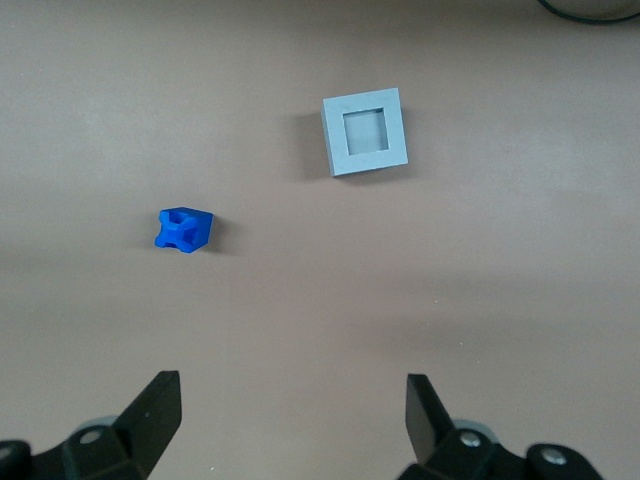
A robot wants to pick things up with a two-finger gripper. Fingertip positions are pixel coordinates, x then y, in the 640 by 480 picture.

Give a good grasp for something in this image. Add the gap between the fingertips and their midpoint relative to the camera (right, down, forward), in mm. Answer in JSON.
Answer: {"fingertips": [[176, 259], [185, 198]], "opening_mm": 77, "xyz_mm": [-178, -14, 478]}

